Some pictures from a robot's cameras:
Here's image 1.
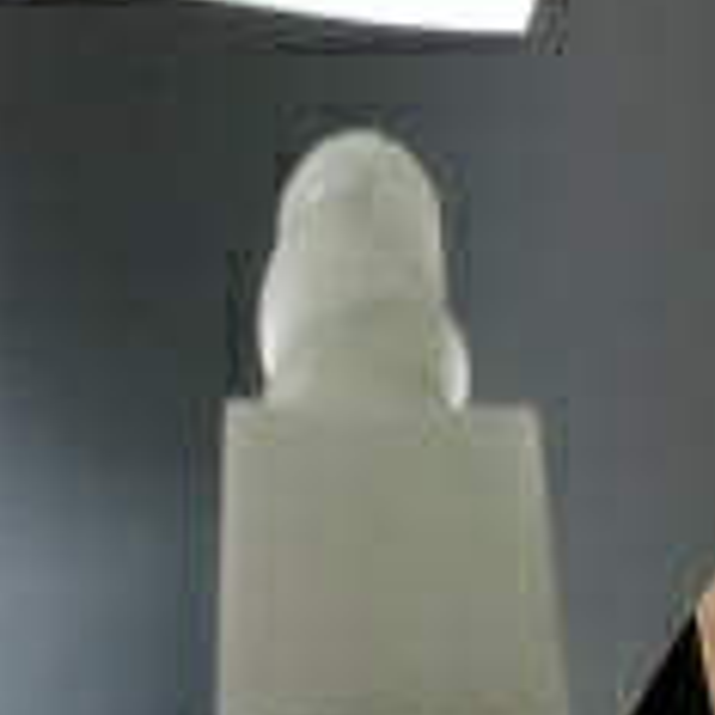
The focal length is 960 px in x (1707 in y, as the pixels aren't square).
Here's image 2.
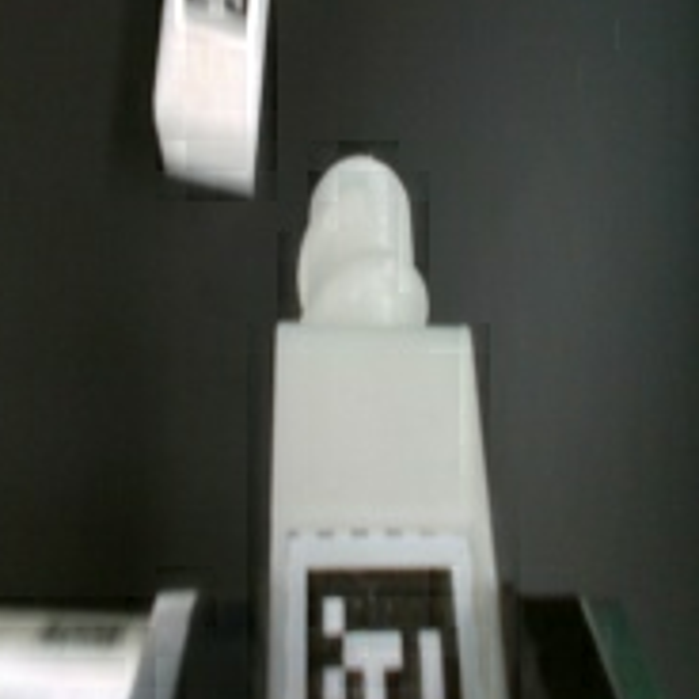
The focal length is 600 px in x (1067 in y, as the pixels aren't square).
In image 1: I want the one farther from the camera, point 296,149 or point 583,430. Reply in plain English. Point 583,430 sits farther back.
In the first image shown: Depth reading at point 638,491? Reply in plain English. It's about 34.3 cm away.
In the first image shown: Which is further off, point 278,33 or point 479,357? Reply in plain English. Point 479,357, by depth.
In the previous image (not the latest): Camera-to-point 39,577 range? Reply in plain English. 33.3 cm, roughly.
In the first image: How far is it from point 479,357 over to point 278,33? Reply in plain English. Approximately 9.8 cm.
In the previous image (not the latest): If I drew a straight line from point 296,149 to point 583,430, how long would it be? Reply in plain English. approx 12.5 cm
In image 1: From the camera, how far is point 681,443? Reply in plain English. Roughly 32.9 cm.
